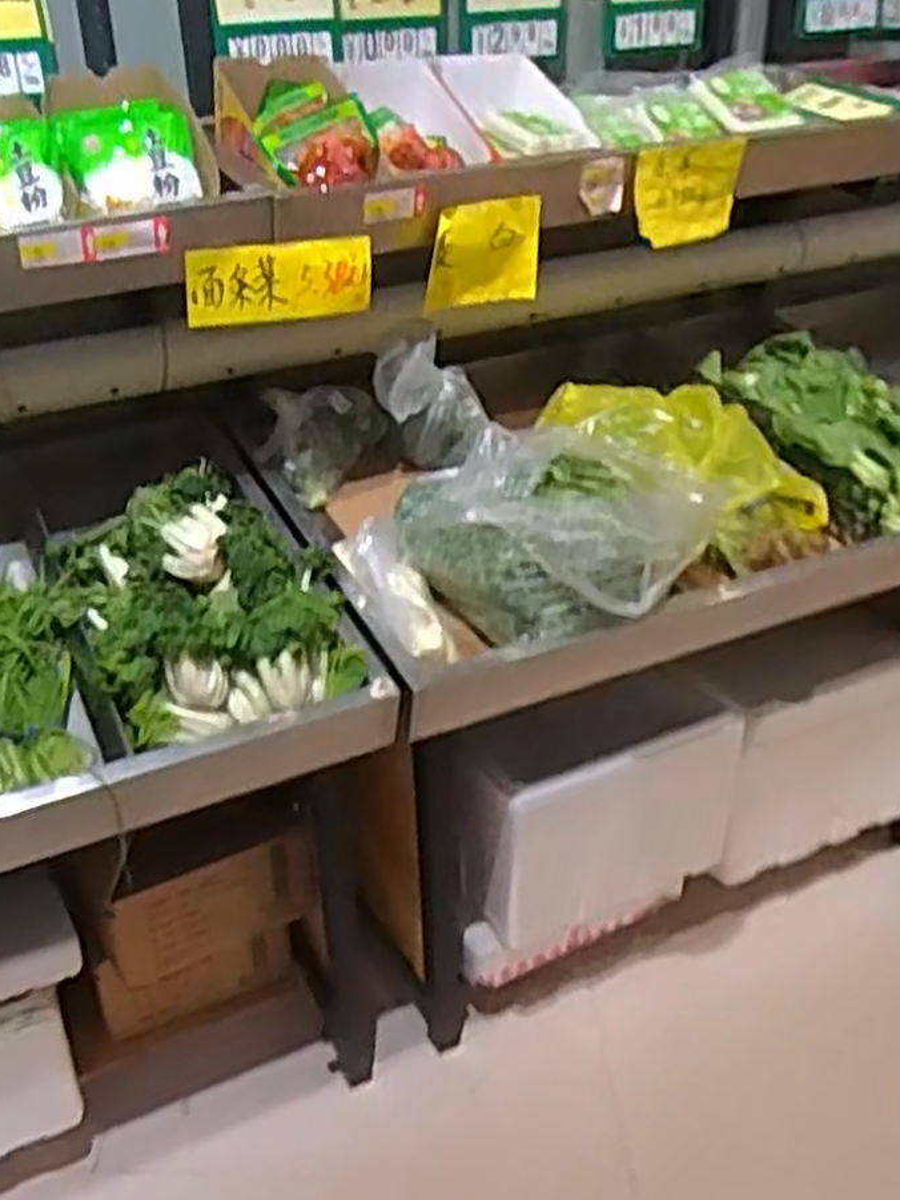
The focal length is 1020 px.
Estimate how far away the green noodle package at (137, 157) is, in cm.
126.7
